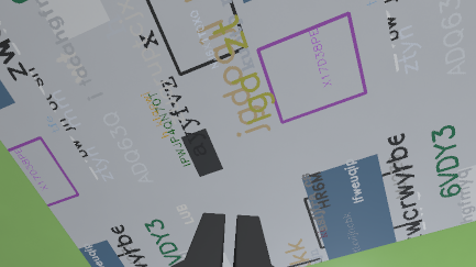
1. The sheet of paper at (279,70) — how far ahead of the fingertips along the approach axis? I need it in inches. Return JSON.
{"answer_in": 3.0}
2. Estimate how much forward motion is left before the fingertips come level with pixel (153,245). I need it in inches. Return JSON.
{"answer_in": 3.0}
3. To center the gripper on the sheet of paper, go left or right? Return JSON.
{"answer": "right"}
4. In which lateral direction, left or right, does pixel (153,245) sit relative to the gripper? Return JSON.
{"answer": "left"}
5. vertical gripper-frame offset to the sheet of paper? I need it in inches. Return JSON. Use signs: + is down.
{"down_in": -1.7}
